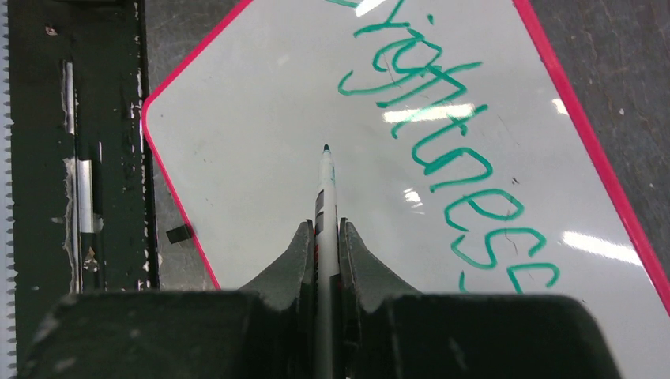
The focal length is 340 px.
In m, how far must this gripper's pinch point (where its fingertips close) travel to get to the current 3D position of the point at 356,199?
0.081

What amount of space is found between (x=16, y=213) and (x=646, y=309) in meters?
0.471

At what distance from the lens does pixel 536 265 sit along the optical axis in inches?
7.33

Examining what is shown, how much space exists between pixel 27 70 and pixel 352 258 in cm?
39.7

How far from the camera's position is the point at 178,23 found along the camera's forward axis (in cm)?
35.3

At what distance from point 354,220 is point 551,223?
11.4cm

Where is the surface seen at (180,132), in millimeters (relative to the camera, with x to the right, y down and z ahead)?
(-131, -50, 291)

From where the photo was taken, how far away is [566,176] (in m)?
0.172

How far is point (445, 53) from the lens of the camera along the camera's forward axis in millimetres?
186

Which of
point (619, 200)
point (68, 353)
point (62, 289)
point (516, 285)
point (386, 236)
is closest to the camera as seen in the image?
point (68, 353)

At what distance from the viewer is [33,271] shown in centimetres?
31.0

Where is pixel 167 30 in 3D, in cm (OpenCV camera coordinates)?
(-17.2, -16.6, 35.1)

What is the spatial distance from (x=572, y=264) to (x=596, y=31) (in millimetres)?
403

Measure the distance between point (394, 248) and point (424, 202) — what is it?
3.7cm

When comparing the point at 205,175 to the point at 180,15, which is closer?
the point at 205,175

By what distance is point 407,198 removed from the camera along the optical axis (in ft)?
0.694

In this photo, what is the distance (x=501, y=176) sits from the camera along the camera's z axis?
185mm

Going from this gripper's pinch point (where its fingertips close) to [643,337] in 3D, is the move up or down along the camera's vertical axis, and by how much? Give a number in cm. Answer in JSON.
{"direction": "down", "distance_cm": 5.7}

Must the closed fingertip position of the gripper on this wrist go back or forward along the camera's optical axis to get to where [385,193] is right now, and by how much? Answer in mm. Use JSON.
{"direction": "forward", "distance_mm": 68}

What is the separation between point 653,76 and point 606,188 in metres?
0.410

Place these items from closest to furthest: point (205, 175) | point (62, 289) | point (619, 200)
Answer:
point (619, 200)
point (205, 175)
point (62, 289)

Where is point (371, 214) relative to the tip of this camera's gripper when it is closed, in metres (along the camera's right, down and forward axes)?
(0.027, -0.001, 0.075)

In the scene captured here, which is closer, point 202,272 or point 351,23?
point 351,23

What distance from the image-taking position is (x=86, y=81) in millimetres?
333

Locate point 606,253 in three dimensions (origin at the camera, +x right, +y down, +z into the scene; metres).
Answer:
(0.138, 0.032, 0.171)

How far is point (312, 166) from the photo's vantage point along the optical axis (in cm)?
23.8

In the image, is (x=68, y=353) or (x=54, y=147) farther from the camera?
(x=54, y=147)
